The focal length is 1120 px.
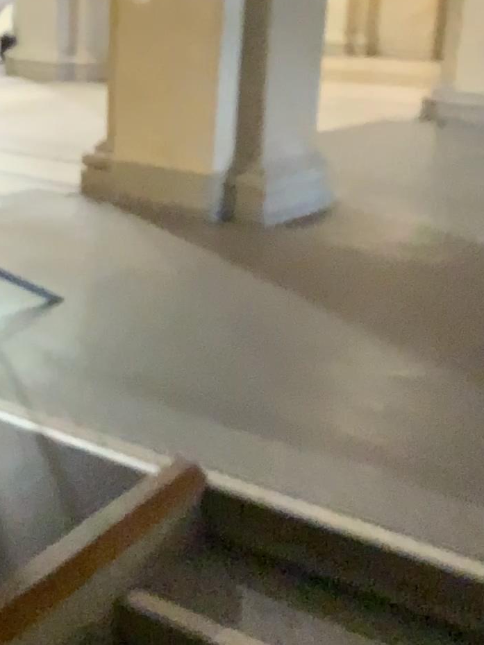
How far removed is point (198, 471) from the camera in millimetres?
2593

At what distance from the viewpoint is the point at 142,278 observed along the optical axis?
4103 millimetres

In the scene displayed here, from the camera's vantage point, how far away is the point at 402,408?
10.2 ft

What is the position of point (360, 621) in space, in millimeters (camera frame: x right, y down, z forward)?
(241, 613, 2379)

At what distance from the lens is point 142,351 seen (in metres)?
3.37

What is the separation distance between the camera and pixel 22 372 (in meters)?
3.13

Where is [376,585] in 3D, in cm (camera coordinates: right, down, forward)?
(27, 54, 240)

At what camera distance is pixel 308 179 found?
4.91 meters

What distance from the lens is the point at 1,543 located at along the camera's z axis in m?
2.33

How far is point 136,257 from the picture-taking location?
172 inches

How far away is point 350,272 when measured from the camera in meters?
4.39
